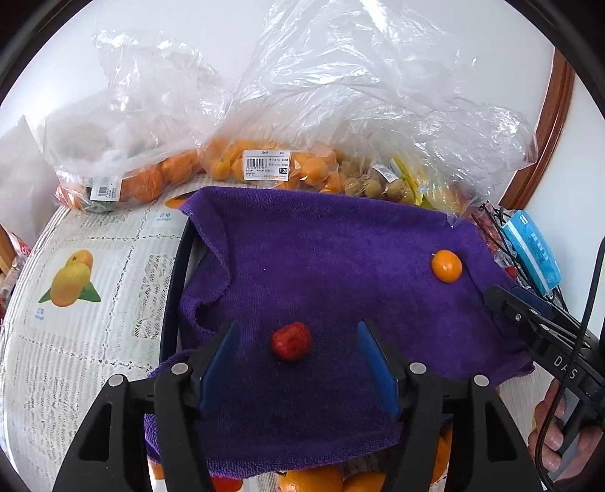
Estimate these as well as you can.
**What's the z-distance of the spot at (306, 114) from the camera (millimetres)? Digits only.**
196

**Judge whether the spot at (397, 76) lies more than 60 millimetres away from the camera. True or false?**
True.

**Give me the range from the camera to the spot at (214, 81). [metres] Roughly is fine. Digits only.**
0.12

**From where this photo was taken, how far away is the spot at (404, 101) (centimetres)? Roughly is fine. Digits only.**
9

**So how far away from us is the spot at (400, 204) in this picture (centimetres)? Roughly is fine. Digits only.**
24

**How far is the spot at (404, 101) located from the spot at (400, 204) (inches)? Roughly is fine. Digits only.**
6

